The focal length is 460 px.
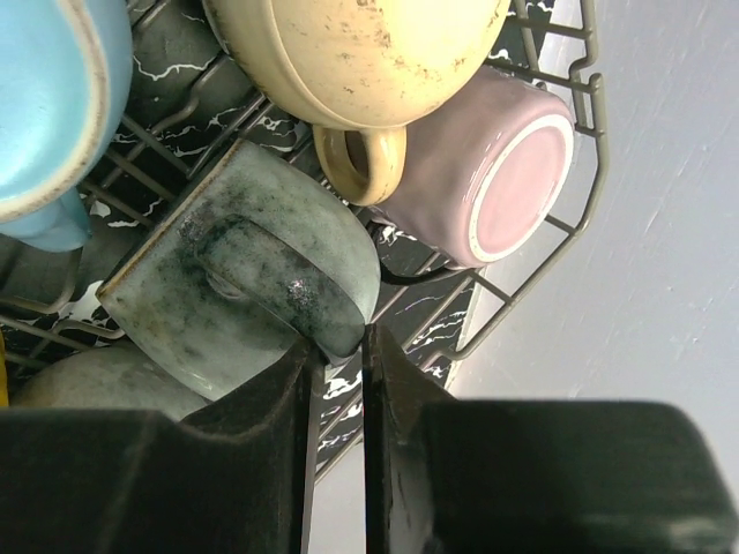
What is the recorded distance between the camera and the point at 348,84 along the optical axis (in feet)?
0.437

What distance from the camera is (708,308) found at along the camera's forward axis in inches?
11.46

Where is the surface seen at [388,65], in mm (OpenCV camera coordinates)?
(5, -62, 129)

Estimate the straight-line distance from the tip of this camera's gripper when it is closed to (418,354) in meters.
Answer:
0.284

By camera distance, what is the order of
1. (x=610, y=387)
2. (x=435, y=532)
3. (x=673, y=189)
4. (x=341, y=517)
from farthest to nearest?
(x=341, y=517), (x=610, y=387), (x=673, y=189), (x=435, y=532)

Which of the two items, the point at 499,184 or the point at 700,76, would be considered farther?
the point at 700,76

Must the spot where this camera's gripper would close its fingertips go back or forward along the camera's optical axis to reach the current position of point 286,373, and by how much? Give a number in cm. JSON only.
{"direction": "back", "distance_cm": 5.2}

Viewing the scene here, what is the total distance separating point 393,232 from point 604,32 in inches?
7.38

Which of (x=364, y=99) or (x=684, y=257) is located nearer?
(x=364, y=99)

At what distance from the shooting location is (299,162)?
0.241 m

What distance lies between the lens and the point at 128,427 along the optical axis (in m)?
0.032

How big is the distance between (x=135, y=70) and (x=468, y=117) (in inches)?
5.21

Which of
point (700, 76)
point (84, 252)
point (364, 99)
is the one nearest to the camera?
point (364, 99)

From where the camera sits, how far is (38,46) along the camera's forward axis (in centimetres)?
7.2

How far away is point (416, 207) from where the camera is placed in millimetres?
195

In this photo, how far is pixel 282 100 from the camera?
150 mm

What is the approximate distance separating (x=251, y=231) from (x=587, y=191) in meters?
0.281

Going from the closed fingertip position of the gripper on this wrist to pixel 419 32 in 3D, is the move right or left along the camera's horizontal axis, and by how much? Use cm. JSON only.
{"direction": "right", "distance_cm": 2.2}

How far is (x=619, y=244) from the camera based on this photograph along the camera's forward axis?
0.325m

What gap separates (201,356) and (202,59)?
0.127 metres

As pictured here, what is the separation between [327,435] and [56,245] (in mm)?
315

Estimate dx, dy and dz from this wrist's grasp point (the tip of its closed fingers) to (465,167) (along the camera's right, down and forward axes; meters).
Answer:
(0.045, -0.061, 0.026)

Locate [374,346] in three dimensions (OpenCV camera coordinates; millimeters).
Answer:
(1, 17, 117)

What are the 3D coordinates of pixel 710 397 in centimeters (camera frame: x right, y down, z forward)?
(23.1, 7.9, 30.4)

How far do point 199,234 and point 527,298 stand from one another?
1.070ft

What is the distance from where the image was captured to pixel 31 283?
197mm

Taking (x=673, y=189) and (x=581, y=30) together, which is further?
(x=673, y=189)
